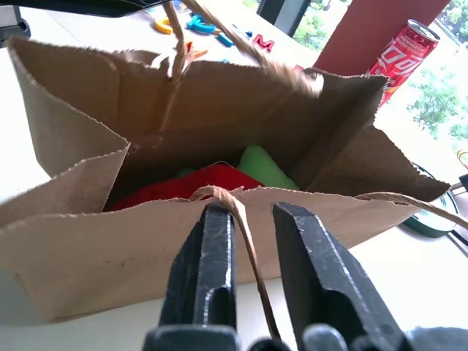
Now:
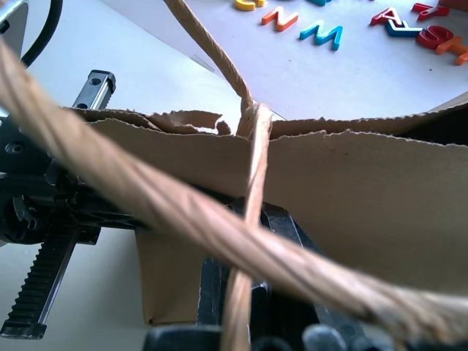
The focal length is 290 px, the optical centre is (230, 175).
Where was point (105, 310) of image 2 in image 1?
out of view
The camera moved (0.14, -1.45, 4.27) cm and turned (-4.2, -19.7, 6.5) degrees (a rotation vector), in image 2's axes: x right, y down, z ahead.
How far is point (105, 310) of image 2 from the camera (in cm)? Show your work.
Same point in image 1: out of view, so can't triangulate
Depth by eye ≈ 17.9 cm
